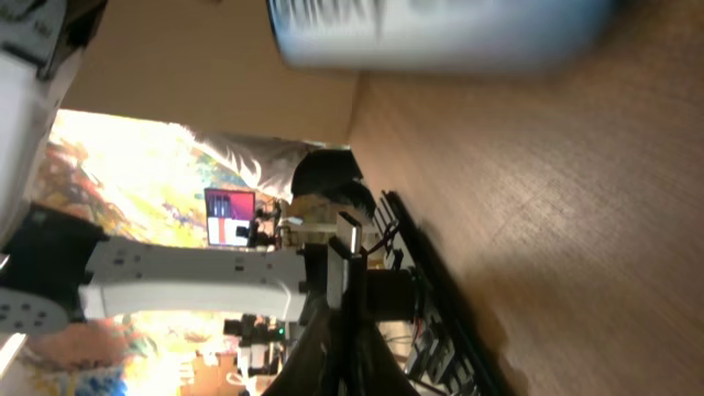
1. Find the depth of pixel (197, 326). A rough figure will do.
130 inches
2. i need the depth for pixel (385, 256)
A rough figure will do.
21 inches
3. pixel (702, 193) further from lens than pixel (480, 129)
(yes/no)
no
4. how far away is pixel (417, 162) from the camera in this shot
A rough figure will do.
20 inches
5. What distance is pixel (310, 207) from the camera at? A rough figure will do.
98 inches
